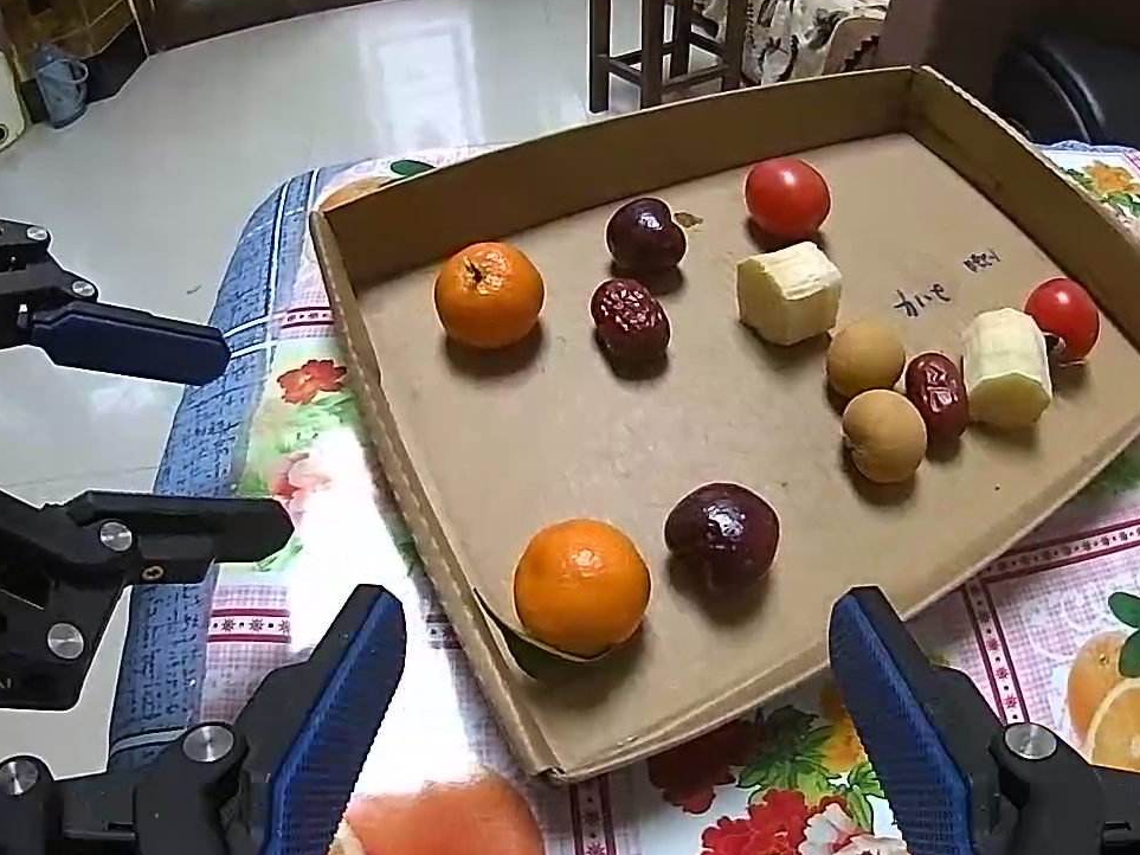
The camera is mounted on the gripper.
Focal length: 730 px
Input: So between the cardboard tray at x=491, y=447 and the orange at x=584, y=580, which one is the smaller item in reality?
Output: The orange.
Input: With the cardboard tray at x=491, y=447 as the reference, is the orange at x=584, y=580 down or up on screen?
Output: Down.
